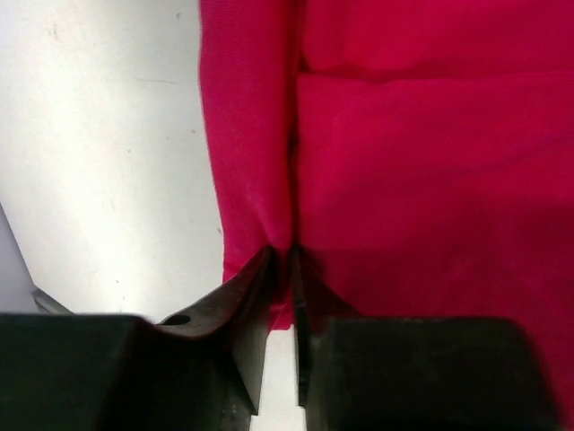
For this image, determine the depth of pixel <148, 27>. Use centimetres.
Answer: 16.0 cm
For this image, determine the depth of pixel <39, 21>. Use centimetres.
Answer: 21.9 cm
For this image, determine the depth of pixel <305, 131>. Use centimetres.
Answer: 12.5 cm
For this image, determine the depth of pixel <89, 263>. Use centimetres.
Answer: 31.6 cm
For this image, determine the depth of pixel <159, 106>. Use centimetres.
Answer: 17.5 cm
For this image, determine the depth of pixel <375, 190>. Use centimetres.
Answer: 11.7 cm
